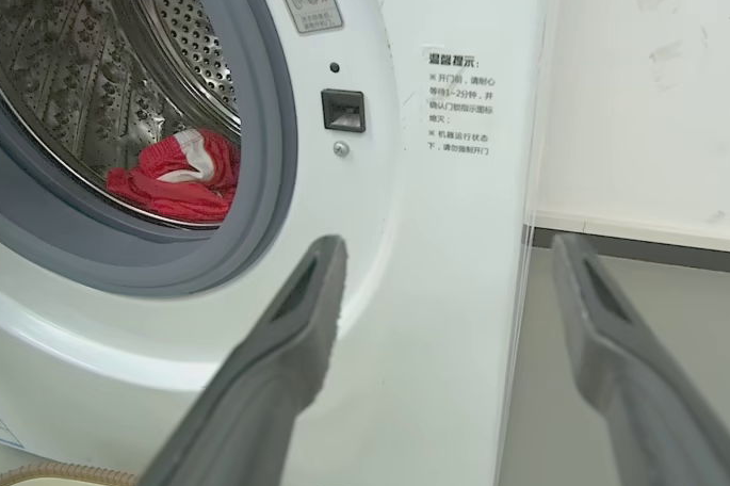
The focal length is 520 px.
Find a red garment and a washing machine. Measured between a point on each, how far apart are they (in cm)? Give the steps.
Red garment: at (181, 180), depth ≈ 47.5 cm
Washing machine: at (73, 15), depth ≈ 51.7 cm
Offset in the image plane ≈ 21.8 cm
Depth offset = 51.7 − 47.5 = 4.2 cm
Straight-line distance = √(offset in the image plane² + depth offset²) = √(21.8² + 4.2²) = 22.2 cm
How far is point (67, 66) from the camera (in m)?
0.500
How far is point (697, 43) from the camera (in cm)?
73.0
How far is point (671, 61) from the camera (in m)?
0.752
